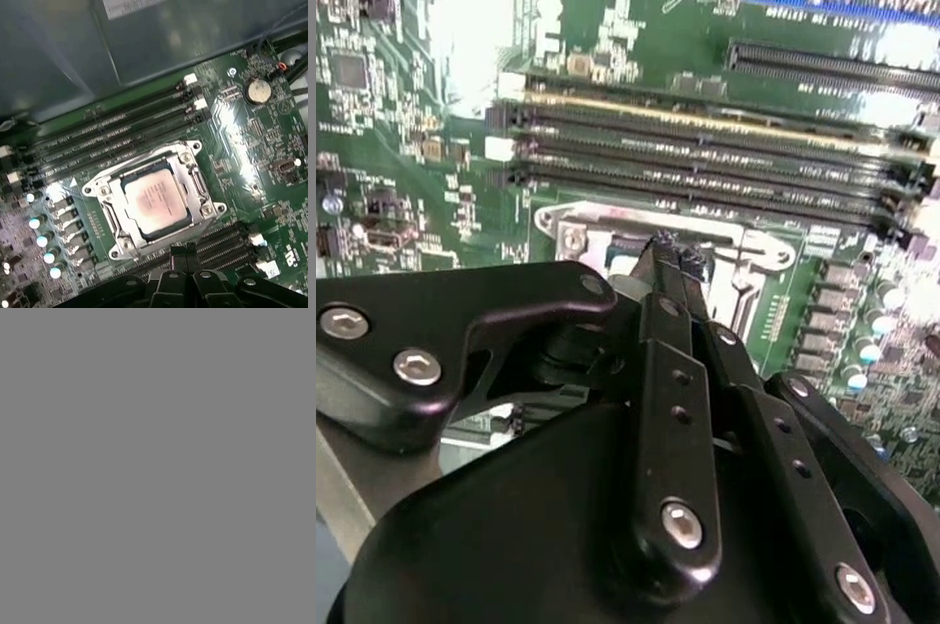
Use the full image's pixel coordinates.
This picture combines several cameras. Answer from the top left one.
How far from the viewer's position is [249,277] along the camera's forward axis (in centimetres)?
10.3

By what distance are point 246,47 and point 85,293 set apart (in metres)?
0.21

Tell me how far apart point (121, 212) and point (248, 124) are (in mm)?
128

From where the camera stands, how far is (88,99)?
0.664 feet

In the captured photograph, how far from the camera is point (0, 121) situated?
0.18 m

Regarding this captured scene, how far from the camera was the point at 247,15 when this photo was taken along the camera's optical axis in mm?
156

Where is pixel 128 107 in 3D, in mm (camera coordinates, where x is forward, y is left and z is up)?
(206, 21, 37)

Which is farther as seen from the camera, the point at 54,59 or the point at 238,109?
the point at 238,109

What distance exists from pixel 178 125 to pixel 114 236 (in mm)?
102

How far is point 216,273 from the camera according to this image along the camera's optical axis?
11.2 cm

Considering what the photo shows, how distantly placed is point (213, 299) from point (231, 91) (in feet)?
0.55

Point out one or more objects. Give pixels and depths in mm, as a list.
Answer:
- cpu cover (186, 176): 202 mm
- green motherboard (267, 161): 211 mm

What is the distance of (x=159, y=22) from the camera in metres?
0.13

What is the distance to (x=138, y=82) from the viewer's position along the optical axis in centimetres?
20.4

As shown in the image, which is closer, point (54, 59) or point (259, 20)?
point (54, 59)

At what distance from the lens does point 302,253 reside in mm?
211

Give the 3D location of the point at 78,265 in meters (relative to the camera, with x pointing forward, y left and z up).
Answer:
(0.204, 0.060, -0.089)
